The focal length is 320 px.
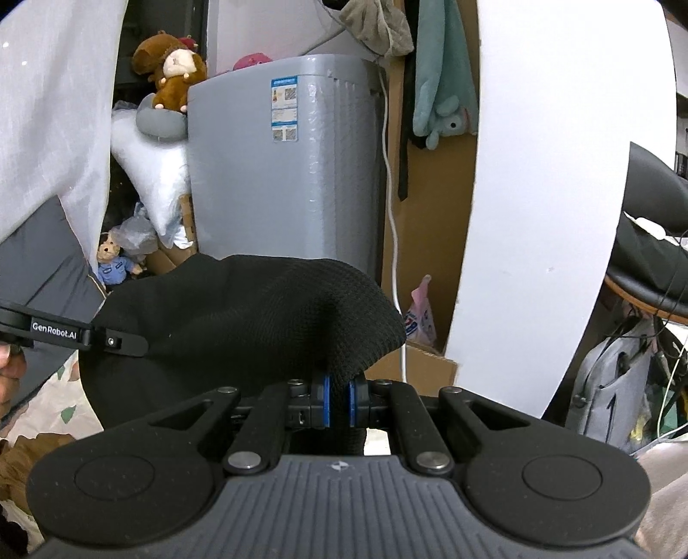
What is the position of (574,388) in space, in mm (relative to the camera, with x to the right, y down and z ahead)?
(447, 184, 475)

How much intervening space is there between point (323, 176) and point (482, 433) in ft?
2.151

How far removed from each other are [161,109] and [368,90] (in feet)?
1.932

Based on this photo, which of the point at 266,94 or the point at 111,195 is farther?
the point at 111,195

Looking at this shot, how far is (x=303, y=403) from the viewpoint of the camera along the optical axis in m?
0.093

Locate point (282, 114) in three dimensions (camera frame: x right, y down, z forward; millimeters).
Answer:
(-121, -371, 589)

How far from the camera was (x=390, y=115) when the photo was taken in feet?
2.297

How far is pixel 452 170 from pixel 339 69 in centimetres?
35.3

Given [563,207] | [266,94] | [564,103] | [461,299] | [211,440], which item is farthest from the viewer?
[266,94]

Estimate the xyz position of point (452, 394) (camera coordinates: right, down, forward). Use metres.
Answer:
(0.032, 0.030, 0.087)

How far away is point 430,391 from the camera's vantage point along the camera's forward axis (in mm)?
587

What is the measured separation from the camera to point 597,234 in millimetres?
346

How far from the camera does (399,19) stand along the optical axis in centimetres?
53.2

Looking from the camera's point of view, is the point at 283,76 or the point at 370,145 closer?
the point at 283,76

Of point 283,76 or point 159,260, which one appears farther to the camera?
point 159,260

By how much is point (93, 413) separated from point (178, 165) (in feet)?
2.395

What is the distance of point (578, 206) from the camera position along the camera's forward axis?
346 mm

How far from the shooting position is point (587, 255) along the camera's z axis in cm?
36.6

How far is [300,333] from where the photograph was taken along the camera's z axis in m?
0.139

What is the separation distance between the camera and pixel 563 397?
52.3 cm

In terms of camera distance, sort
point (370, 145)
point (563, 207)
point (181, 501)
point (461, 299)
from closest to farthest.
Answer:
1. point (181, 501)
2. point (563, 207)
3. point (461, 299)
4. point (370, 145)

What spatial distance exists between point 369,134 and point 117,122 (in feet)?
2.675

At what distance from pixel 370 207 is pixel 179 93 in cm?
66.2
